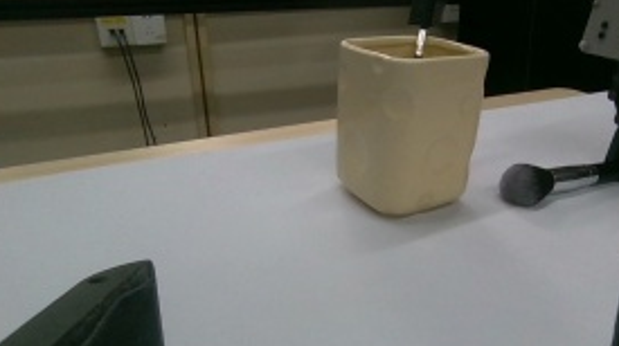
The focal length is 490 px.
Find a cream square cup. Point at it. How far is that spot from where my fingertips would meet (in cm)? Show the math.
Where the fingertips would meet: at (380, 279), depth ≈ 11.4 cm
Cream square cup: at (408, 97), depth ≈ 29.6 cm
Ahead = object depth − fingertip depth = 29.6 − 11.4 = 18.2 cm
Right of the fingertips ≈ 3.3 cm
Down from the fingertips ≈ -9.8 cm
Total distance = √(ahead² + right² + down²) = √(18.2² + 3.3² + (-9.8)²) = 20.9 cm
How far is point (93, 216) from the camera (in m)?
0.341
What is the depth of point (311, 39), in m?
1.586
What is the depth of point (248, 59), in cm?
151.4
